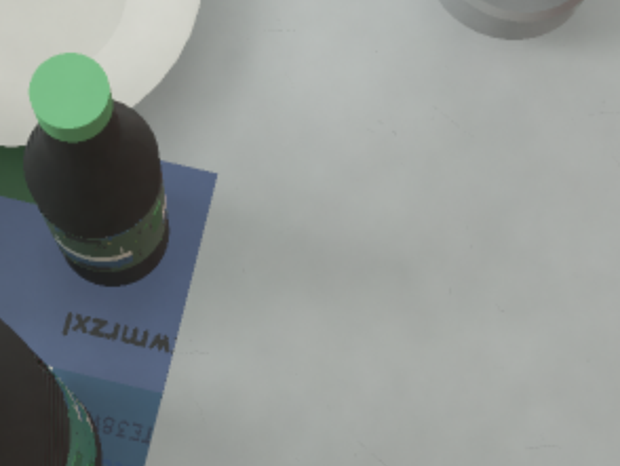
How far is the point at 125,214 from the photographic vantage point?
1.824 feet

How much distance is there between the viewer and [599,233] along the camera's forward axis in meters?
0.717

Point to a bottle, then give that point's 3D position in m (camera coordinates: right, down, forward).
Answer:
[95,173], at (-0.088, -0.024, 0.524)

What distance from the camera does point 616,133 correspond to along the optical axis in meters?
0.731

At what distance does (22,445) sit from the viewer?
431mm

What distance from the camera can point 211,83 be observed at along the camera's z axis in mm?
720

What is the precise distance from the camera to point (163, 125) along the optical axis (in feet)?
2.338
